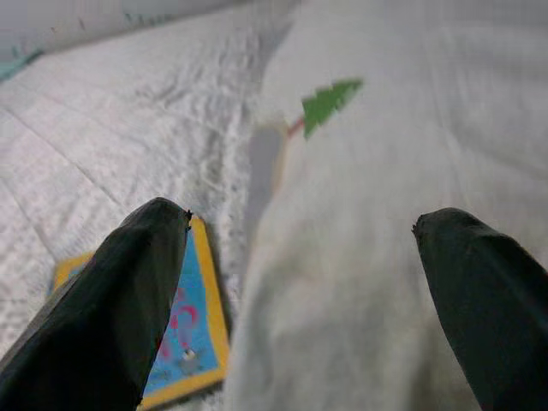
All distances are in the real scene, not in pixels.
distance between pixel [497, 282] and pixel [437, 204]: 3.8 inches
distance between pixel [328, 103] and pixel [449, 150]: 3.6 inches
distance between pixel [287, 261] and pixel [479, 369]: 4.6 inches
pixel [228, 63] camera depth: 31.6 inches
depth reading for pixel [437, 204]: 6.2 inches
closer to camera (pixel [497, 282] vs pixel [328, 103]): pixel [497, 282]
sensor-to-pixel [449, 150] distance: 6.5 inches
